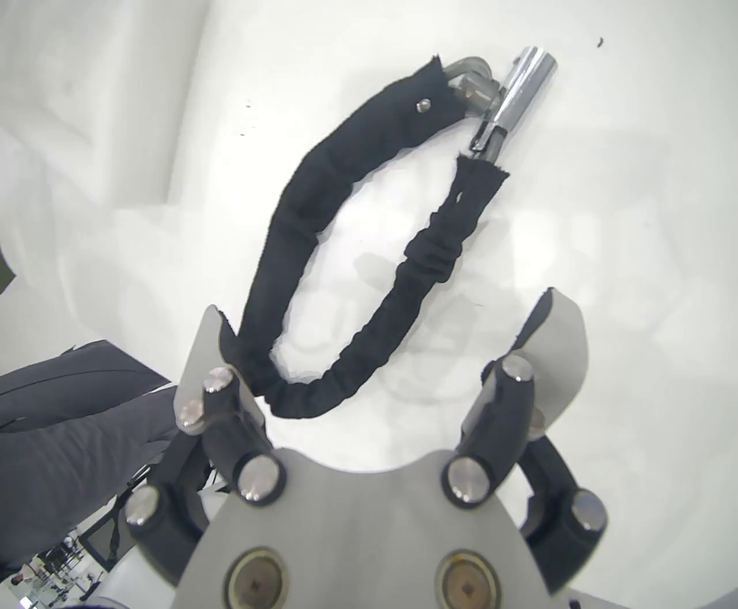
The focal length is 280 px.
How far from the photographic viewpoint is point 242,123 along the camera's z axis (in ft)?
0.604

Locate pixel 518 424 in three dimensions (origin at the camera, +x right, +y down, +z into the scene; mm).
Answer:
(39, 33, 69)

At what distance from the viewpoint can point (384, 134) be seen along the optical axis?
0.143 meters

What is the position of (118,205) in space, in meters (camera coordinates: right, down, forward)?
(-0.186, -0.066, 0.197)

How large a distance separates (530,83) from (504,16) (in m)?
0.040

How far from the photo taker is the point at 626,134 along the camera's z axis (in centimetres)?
12.6

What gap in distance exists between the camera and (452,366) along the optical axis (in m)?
0.195

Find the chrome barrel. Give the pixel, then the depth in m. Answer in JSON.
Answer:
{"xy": [522, 81], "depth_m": 0.123}

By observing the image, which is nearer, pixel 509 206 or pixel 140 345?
pixel 509 206

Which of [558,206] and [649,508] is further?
[649,508]

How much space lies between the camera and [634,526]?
0.616ft

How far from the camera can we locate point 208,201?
0.705ft

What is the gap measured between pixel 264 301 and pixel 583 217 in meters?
0.204

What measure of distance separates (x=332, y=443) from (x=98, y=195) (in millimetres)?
276

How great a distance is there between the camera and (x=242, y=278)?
0.751 feet

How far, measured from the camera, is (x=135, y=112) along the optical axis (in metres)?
0.170

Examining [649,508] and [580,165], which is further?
[649,508]

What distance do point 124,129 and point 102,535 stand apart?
5.937ft
